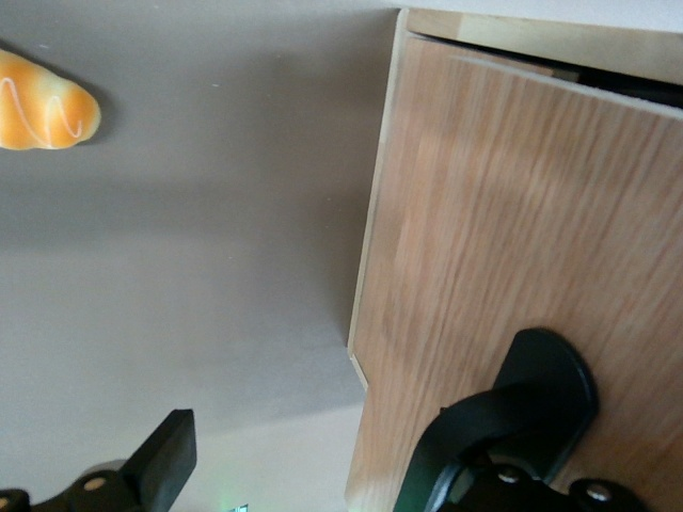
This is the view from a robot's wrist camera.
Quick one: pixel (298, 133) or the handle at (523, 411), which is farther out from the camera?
Pixel (298, 133).

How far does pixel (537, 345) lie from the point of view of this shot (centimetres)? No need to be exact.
14 cm.

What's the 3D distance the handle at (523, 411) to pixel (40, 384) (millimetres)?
407 mm.

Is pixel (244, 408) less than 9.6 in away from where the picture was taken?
Nope.

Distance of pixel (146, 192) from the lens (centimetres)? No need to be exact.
31 cm.

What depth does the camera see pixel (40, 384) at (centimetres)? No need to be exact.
36 cm.

